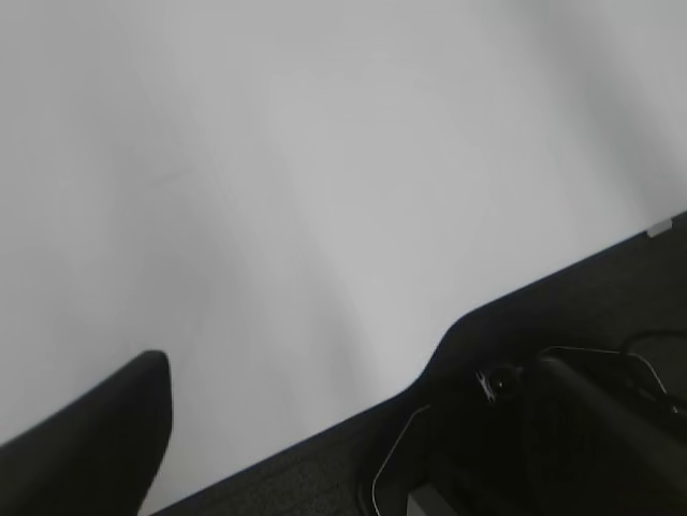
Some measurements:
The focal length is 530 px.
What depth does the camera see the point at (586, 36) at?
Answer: 36.4 cm
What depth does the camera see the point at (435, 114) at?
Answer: 34.5 cm
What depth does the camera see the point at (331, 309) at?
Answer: 30.9 cm
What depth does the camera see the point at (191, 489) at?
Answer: 28.3 cm
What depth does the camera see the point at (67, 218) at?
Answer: 32.1 cm
